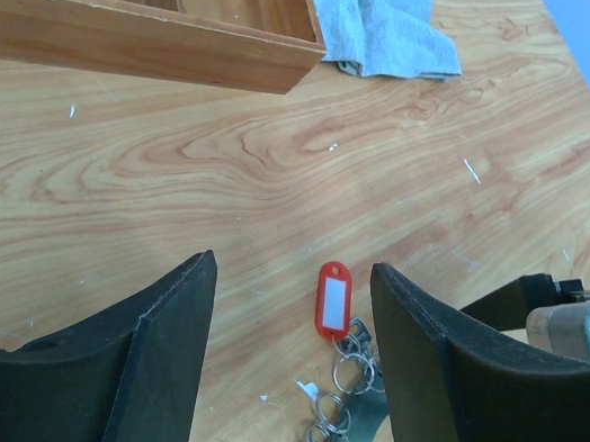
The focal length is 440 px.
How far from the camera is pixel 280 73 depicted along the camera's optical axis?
0.887ft

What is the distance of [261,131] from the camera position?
0.912 ft

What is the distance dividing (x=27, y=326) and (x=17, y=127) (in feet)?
0.301

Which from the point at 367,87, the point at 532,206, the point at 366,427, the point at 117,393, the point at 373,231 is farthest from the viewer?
the point at 532,206

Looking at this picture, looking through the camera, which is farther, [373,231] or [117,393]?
[373,231]

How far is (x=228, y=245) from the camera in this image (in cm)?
24.1

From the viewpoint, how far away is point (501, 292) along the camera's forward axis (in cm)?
20.0

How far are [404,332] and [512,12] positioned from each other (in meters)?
0.597

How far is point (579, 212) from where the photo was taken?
1.579ft

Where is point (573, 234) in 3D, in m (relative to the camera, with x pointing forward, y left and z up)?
(0.457, -0.292, -0.014)

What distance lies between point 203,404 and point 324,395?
71 millimetres

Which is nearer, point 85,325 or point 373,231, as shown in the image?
point 85,325

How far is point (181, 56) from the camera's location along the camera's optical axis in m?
0.234

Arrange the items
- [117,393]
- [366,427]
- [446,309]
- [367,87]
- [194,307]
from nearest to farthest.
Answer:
[117,393], [446,309], [194,307], [366,427], [367,87]

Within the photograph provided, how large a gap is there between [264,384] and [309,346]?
0.113 ft

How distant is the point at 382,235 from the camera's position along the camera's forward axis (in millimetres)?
307

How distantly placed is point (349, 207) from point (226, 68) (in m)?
0.119

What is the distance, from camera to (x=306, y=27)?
0.870 ft

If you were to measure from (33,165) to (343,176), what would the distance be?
18.7 centimetres

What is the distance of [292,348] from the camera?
0.798ft

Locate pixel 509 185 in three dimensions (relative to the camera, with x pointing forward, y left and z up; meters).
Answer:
(0.420, -0.206, 0.035)

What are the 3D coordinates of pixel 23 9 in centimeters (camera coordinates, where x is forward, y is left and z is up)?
(18.1, 11.5, 8.9)

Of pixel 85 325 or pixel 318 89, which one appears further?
pixel 318 89
